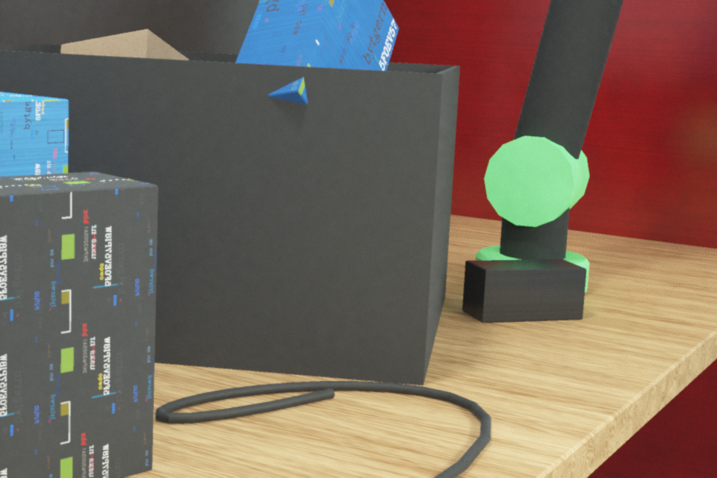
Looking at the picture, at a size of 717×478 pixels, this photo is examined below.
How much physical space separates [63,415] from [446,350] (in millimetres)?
396

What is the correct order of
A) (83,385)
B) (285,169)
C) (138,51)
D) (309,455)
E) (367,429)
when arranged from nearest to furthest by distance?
(83,385) → (309,455) → (367,429) → (285,169) → (138,51)

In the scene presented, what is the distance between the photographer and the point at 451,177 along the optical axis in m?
1.072

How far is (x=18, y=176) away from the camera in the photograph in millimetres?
625

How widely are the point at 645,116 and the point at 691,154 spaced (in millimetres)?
76

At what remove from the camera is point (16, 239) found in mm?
567

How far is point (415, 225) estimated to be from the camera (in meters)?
0.814

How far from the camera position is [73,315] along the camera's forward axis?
0.596 meters

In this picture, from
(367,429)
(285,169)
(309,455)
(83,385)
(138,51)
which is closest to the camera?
(83,385)

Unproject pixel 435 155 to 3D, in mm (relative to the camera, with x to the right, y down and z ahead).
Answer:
(53, -57, 805)

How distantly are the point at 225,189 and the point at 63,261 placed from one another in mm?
250

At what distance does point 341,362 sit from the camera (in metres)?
0.837

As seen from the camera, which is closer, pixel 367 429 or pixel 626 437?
pixel 367 429

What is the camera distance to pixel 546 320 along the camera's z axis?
1.046 meters

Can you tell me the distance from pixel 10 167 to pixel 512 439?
347mm

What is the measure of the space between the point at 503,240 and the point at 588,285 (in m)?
0.115

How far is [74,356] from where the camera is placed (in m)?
0.600

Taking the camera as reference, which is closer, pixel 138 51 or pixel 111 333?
pixel 111 333

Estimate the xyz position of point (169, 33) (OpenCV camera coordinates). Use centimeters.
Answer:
(-26.2, -28.6, 162.5)

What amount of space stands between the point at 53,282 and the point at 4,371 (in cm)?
4.9

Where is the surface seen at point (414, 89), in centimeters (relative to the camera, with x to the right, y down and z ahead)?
(3.8, -10.2, 79.9)

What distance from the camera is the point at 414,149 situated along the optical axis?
2.643ft

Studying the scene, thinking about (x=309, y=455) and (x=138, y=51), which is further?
(x=138, y=51)
